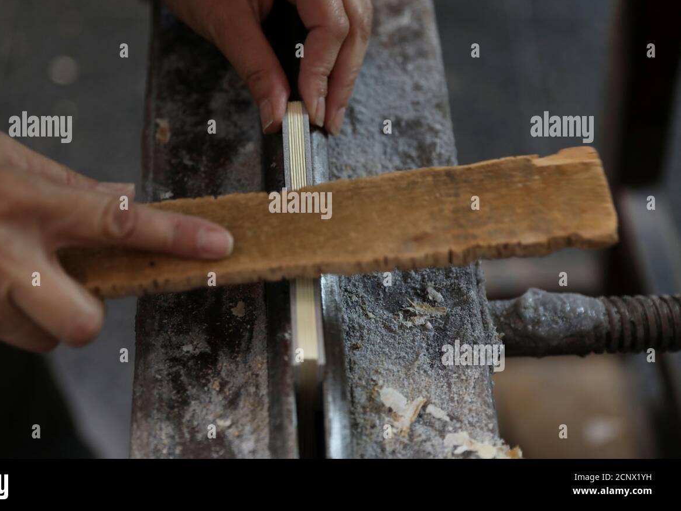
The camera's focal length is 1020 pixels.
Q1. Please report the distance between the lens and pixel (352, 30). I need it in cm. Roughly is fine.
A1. 50

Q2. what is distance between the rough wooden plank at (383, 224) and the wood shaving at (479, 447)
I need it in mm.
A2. 102

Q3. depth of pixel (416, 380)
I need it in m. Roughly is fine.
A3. 0.44

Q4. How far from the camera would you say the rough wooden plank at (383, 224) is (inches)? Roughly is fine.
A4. 16

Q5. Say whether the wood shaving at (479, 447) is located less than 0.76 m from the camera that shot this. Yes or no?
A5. Yes

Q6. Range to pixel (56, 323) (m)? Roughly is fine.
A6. 0.40

